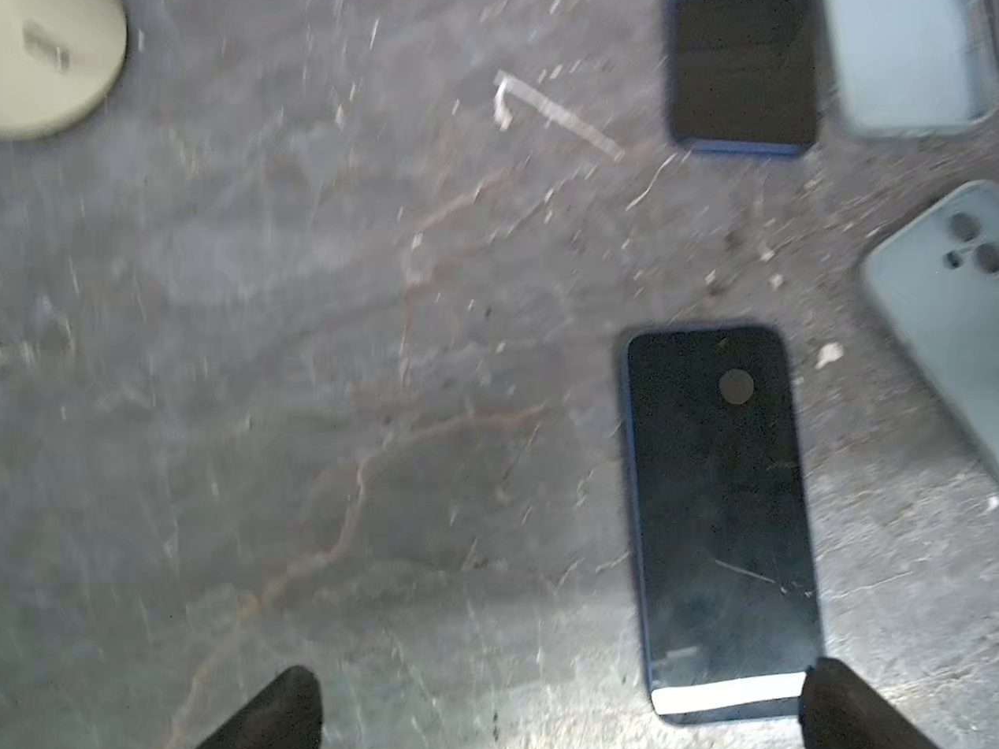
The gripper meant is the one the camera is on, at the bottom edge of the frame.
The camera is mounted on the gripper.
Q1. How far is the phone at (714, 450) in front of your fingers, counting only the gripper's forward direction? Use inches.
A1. 5.0 in

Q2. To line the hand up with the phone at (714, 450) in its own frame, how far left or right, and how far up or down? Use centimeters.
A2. right: 6.5 cm / down: 2.9 cm

